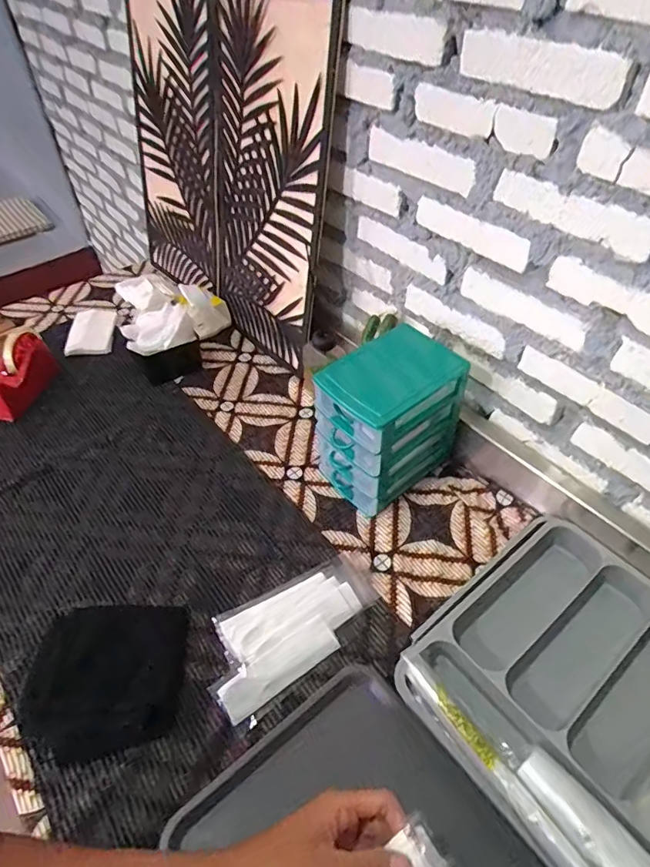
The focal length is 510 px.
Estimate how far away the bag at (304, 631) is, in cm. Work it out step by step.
Edge pixels: (211, 690), (366, 571)
Physical size ≈ 25.4 cm
Apparent size = √((366 − 211)² + (690 − 571)²) = 195 px
Depth = focal length × physical size ÷ apparent size = 510 × 25.4 ÷ 195 = 66.4 cm
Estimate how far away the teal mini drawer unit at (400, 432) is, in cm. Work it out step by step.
Edge pixels: (384, 333), (382, 510)
Physical size ≈ 27.6 cm
Apparent size = √((384 − 382)² + (510 − 333)²) = 177 px
Depth = focal length × physical size ÷ apparent size = 510 × 27.6 ÷ 177 = 79.5 cm
